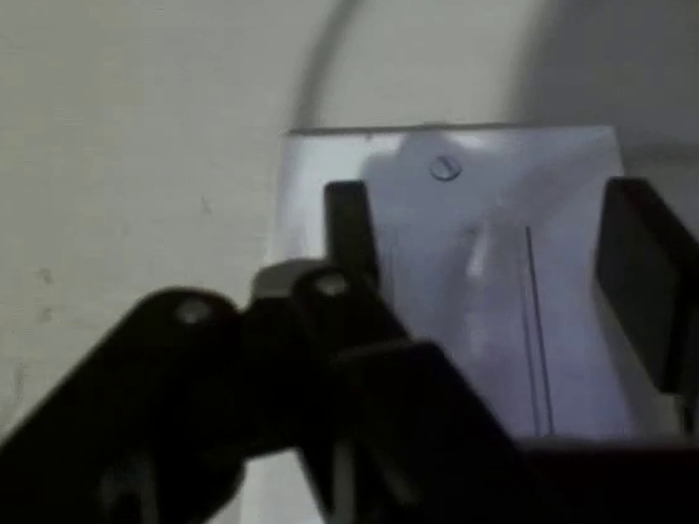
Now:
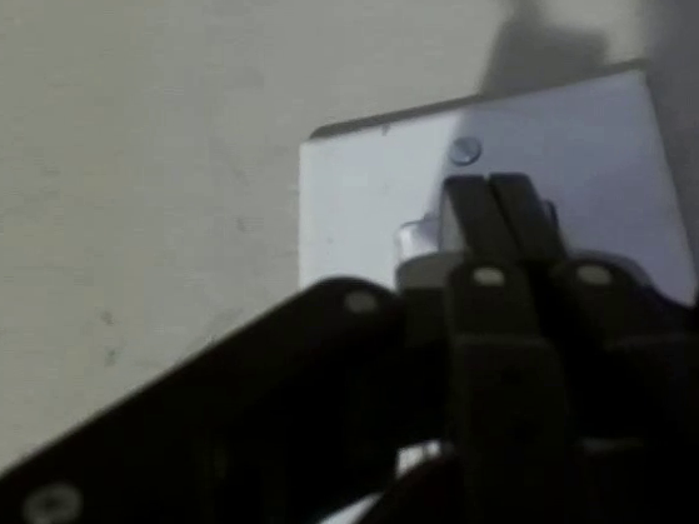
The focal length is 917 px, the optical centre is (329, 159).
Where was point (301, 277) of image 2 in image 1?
[268, 261]
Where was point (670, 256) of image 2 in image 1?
hidden
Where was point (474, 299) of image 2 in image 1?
on the gripper
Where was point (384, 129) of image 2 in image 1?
[366, 138]
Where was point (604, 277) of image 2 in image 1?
on the gripper
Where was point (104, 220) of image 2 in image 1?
[55, 180]
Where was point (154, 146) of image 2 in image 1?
[119, 119]
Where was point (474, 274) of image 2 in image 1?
on the gripper
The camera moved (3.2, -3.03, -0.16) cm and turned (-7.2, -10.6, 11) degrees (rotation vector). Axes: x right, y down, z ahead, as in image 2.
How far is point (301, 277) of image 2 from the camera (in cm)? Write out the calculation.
In image 1: (268, 261)
Lens distortion: small
Corrected for the turn = (268, 261) rotated by (7.2, 10.6, -11) degrees = (447, 139)
Parallax in x = 447 - 301 = 146 px
Pixels from centre = 447 - 329 = 118 px
Depth = (focal length * move right - pixels from centre * move ahead) / parallax = (917 * 3.2 - 118 * (-0.16)) / 146 = (2934.4 - (-18.88)) / 146 = 2953.28 / 146 = 20.2 cm
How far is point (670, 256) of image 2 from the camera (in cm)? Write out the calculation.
In image 1: hidden, so can't triangulate
Depth by eye ~ 17.5 cm
